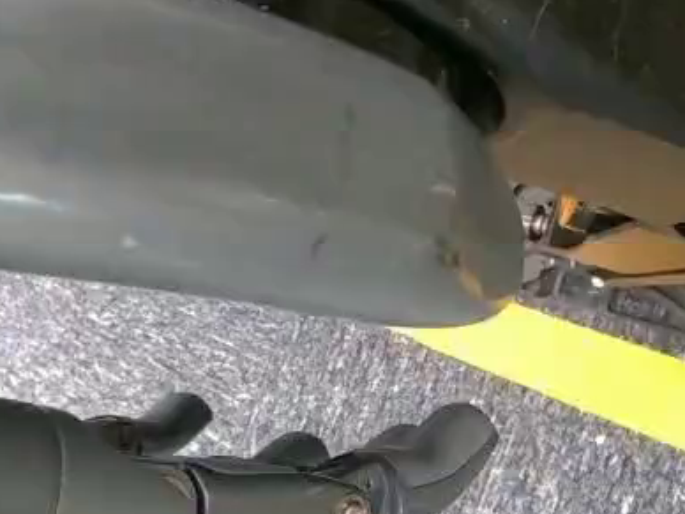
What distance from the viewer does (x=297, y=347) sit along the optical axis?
0.819 meters

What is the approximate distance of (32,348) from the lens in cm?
105.9

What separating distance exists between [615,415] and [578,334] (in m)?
0.073

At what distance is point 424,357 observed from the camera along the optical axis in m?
0.736

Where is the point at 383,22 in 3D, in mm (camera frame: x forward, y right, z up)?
(108, 5, 32)

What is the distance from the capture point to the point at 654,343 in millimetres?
624

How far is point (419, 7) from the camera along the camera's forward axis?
0.106 meters

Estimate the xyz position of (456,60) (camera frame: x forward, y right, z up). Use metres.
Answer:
(0.118, 0.017, 0.029)

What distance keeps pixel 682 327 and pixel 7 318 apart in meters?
0.912

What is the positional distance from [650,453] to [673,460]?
17mm

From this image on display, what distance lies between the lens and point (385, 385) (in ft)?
2.470

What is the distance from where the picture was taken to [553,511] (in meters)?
0.638

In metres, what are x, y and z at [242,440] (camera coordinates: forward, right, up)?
(0.834, -0.112, -0.205)

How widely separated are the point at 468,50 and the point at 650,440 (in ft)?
1.873

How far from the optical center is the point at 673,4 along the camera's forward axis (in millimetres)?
127

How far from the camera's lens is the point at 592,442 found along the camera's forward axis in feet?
2.080
